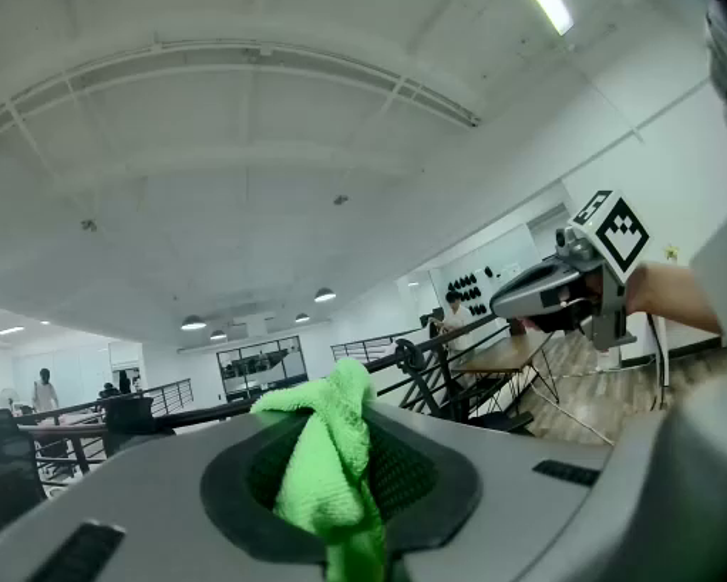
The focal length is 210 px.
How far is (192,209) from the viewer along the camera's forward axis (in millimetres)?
2395

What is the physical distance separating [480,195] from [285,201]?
287.2cm

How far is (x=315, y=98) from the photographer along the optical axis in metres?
1.853

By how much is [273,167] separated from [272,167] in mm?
19

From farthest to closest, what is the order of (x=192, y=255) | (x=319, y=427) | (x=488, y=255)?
(x=488, y=255) > (x=192, y=255) > (x=319, y=427)

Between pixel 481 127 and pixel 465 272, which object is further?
pixel 465 272

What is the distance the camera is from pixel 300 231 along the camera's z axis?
11.949 feet

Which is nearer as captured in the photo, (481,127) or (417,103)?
(417,103)

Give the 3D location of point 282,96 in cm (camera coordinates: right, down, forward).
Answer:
(-78.3, -208.7, 169.8)

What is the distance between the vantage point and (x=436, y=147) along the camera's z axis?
292.3 cm

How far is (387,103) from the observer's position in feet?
6.767

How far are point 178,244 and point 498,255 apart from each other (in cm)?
617.9

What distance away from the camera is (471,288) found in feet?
16.075

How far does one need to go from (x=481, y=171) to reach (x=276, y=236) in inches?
135.65

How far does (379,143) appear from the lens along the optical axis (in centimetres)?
261.7

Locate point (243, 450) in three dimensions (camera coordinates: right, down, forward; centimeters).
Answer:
(-3.9, 5.5, 5.5)

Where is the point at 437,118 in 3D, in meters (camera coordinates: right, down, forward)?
(1.075, -2.324, 2.442)

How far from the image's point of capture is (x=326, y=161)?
2.635 meters

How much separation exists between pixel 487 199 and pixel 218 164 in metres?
3.622

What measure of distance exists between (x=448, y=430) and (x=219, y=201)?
3450mm

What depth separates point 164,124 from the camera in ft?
4.343

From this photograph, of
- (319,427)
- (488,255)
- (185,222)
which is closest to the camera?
(319,427)

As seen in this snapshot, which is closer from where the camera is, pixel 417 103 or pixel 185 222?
pixel 417 103
